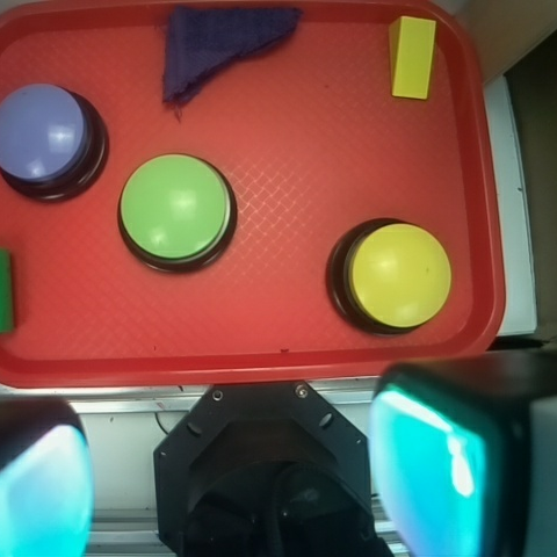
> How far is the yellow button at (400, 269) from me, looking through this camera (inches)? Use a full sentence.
The camera sees the yellow button at (400, 269) at a depth of 10.0 inches.
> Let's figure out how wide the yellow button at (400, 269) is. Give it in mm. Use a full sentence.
Width-wise, the yellow button at (400, 269) comes in at 69 millimetres.
